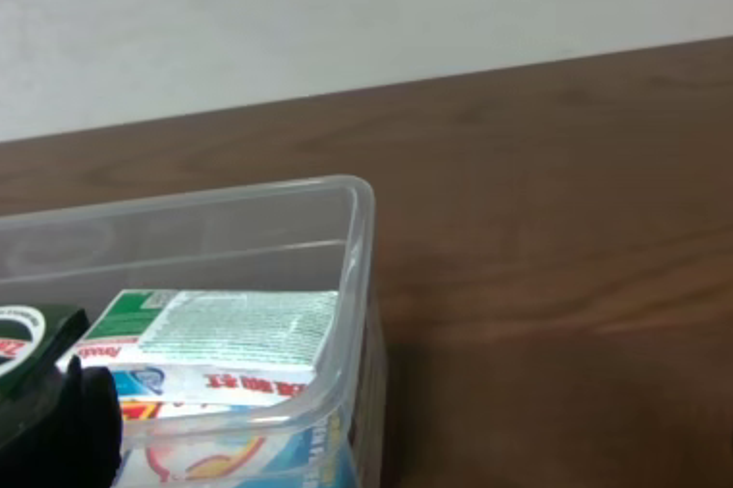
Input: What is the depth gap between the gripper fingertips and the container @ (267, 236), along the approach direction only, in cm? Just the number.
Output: 19.5
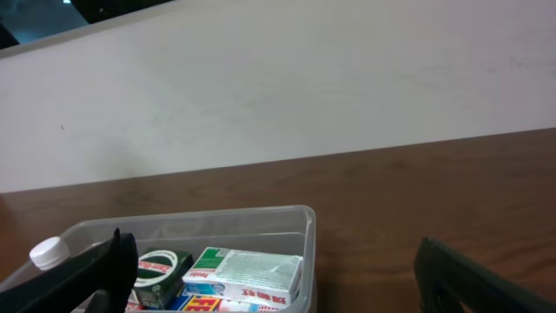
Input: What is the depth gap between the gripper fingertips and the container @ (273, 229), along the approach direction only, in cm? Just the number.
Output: 18.2
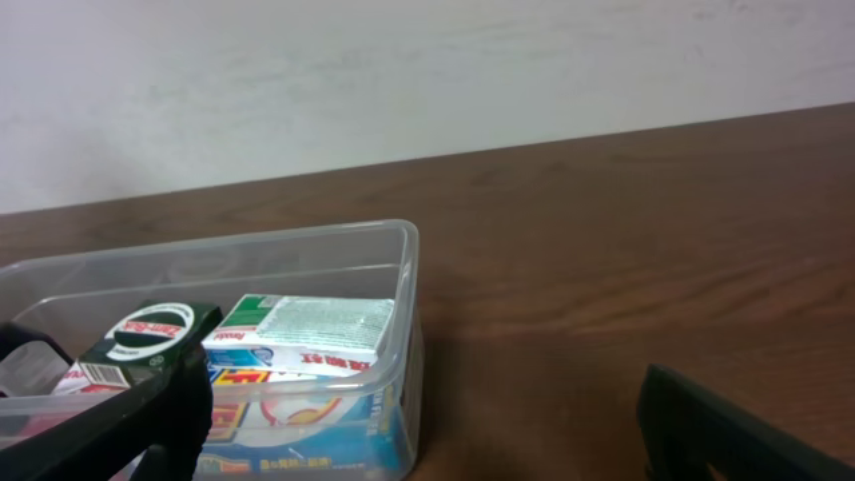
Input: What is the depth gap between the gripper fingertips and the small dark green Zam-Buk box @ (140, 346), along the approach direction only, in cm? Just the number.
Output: 15.3
